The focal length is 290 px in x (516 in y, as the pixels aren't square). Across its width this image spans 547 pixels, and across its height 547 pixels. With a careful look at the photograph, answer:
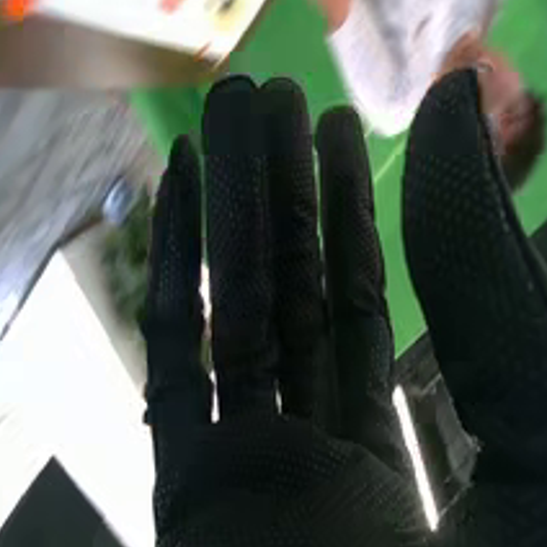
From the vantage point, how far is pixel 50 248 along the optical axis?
7.671 ft

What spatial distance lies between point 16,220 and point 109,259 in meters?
0.944

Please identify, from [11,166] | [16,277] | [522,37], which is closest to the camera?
[522,37]

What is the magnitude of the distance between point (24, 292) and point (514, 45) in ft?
10.848

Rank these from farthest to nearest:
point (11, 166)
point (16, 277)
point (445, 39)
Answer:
1. point (16, 277)
2. point (11, 166)
3. point (445, 39)

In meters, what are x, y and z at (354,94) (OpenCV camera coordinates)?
(0.218, -0.271, 0.783)

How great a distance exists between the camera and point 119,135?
7.317 ft

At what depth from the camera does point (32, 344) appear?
2.471m

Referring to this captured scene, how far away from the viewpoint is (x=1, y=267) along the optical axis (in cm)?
195.9

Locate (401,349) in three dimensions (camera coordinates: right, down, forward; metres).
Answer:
(0.665, 0.223, 1.513)

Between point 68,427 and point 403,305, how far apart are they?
2796mm

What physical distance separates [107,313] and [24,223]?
0.845 metres

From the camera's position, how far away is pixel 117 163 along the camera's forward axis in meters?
2.451

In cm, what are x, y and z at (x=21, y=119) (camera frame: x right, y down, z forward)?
(-121.6, -41.7, 140.0)

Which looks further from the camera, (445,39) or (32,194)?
(32,194)

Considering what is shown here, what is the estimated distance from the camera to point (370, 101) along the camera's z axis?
0.786 metres

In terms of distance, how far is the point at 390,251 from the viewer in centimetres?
141.9

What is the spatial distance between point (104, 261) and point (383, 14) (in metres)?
2.766

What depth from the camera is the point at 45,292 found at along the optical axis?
2.437 metres

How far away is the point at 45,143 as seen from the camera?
162.2 cm

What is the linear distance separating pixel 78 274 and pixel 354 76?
2.634m

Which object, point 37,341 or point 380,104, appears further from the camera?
point 37,341

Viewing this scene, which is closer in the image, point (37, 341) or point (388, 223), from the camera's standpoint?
point (388, 223)
